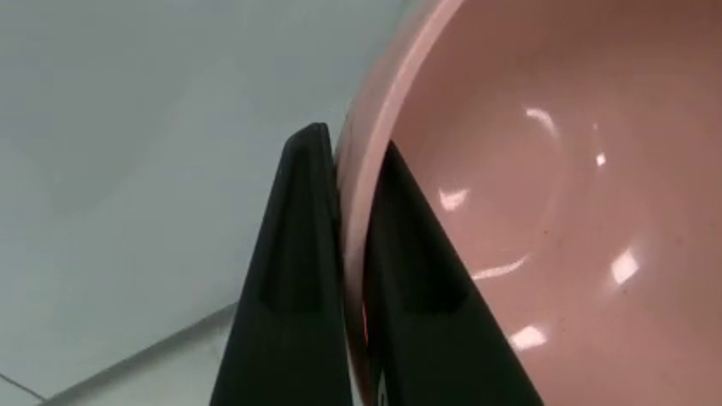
(1) Give the depth of the bowl seen at [614, 158] relative to the camera. In cm, please. Number only.
Solution: 17.6
(2) What depth does the camera see the point at [667, 218] at? In cm, please. Number only.
Solution: 17.6
(3) How far is the point at [695, 73] from me, looking through this camera? In cm, please. Number only.
Solution: 16.3
(4) Checking: how far is the point at [638, 125] from my camera right now? In cm, please. Number only.
Solution: 17.2
